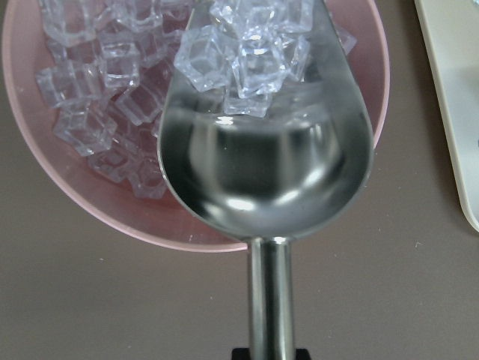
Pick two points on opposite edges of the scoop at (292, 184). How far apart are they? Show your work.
Real size: about 8.0 cm
Opposite edges: (209, 225), (372, 146)
Apparent size = sqrt((372 - 209)^2 + (225 - 146)^2) = 181 px
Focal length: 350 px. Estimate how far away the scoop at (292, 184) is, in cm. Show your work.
Depth = focal length * real size / apparent size = 350 * 8.0 / 181 = 15.5 cm
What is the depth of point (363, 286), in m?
0.27
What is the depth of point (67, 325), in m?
0.23
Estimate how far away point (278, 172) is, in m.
0.15
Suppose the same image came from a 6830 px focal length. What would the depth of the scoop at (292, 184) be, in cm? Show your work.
Depth = focal length * real size / apparent size = 6830 * 8.0 / 181 = 301.9 cm
